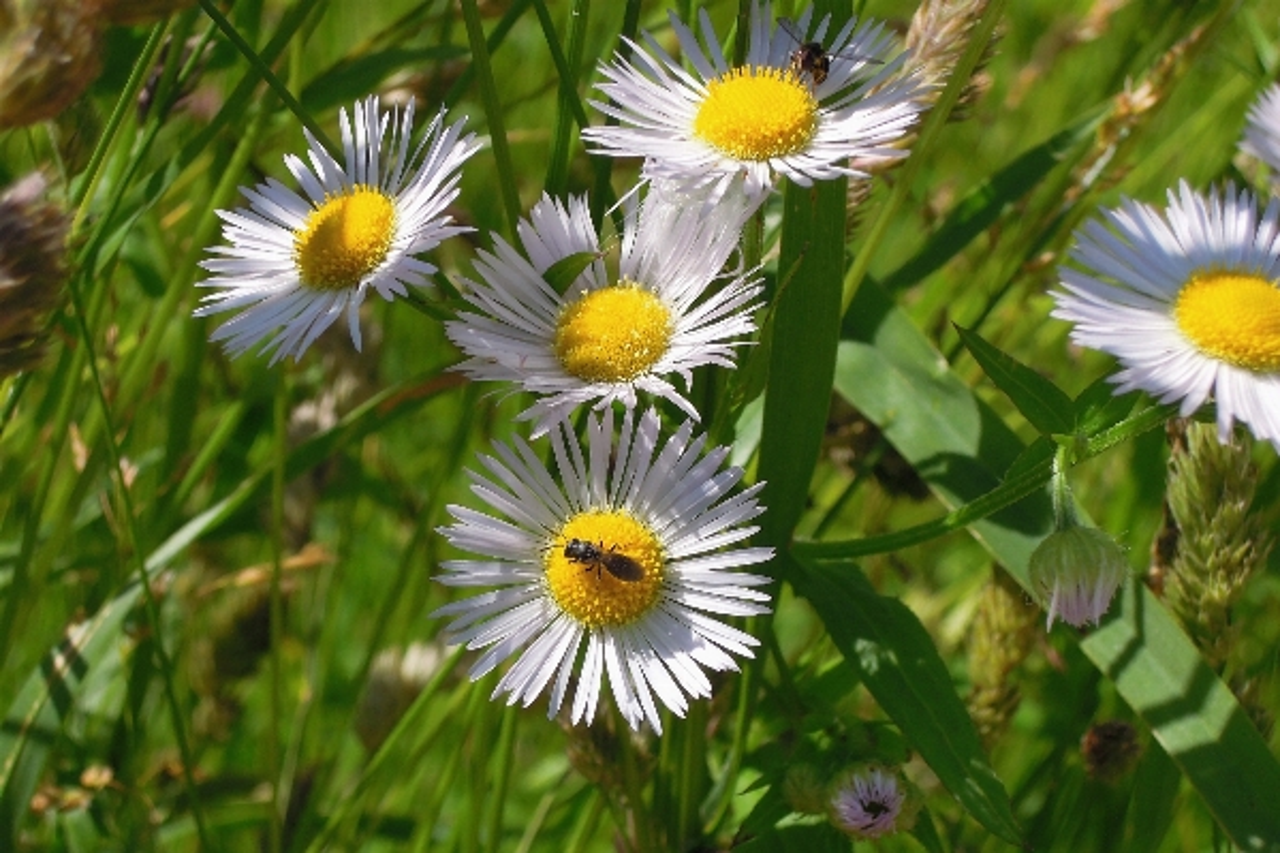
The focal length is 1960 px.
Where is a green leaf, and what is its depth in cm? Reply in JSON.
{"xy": [802, 351], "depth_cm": 14.0}
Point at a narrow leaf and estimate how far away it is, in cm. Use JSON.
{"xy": [909, 685], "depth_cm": 14.0}
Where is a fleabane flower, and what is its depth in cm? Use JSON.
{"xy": [605, 567], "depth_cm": 13.3}
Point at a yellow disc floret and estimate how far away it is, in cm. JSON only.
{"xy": [757, 114], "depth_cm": 13.7}
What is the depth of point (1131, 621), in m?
0.148
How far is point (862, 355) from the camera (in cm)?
16.0
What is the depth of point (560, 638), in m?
0.134
